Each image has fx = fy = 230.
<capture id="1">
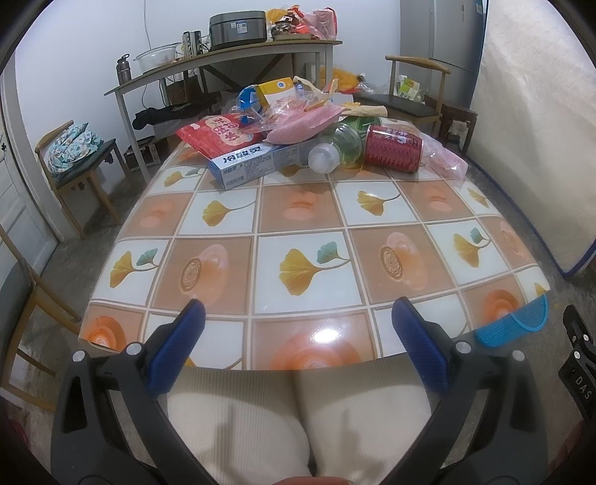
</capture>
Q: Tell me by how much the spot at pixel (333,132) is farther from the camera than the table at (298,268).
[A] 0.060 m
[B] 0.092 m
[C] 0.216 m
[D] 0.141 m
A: B
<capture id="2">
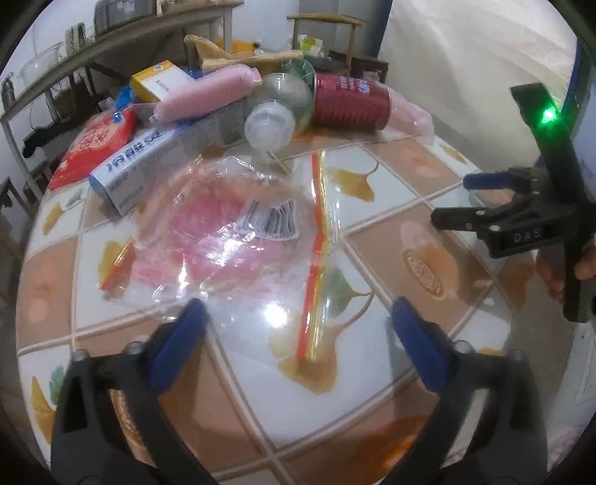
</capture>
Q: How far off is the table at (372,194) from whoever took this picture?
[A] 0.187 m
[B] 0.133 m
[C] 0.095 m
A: A
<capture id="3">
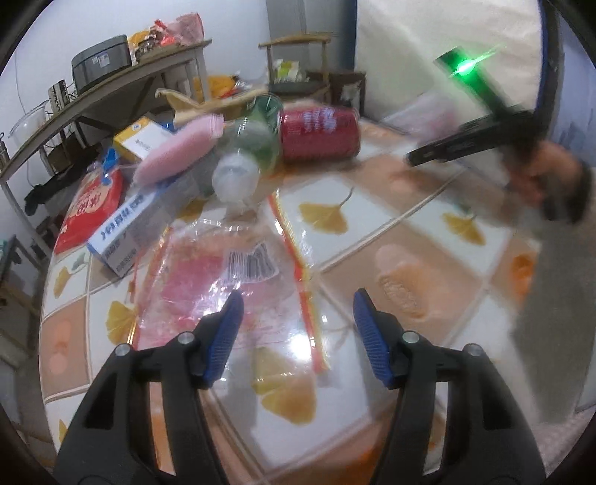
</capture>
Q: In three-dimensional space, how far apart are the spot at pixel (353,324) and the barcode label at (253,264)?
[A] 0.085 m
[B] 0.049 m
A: A
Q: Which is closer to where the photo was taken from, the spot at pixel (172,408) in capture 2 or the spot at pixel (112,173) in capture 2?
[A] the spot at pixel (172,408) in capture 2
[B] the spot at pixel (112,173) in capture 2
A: A
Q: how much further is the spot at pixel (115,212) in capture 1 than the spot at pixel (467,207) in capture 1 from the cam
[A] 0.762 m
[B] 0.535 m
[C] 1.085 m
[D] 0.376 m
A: A
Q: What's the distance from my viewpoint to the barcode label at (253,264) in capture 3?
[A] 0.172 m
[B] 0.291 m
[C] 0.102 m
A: A
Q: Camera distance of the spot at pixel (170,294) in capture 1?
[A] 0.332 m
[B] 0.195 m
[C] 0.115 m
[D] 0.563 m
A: B
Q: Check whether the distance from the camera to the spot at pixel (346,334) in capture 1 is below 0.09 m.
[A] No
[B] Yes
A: A
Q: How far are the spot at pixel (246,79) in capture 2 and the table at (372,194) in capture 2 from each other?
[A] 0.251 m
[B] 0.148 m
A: B
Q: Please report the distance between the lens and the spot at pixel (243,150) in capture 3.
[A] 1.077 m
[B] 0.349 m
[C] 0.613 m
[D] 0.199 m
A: D
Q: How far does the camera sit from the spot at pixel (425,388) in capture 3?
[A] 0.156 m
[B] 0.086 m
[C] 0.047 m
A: C
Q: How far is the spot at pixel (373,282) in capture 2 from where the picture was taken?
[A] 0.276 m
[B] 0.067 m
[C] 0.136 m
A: C
